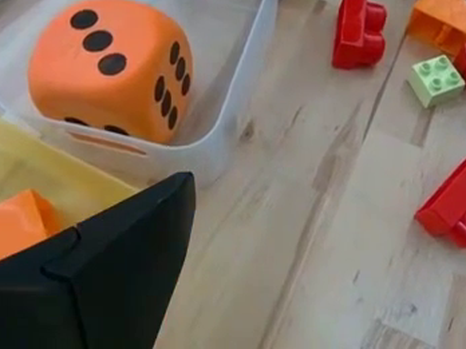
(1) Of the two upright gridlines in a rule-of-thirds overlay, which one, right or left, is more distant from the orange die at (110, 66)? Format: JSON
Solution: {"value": "right"}
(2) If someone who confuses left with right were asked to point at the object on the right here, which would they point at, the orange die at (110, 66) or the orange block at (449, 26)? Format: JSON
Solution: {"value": "the orange die"}
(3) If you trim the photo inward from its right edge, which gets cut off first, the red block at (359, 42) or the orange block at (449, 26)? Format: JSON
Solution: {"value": "the orange block"}
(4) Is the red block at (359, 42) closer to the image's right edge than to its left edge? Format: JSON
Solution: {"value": "yes"}
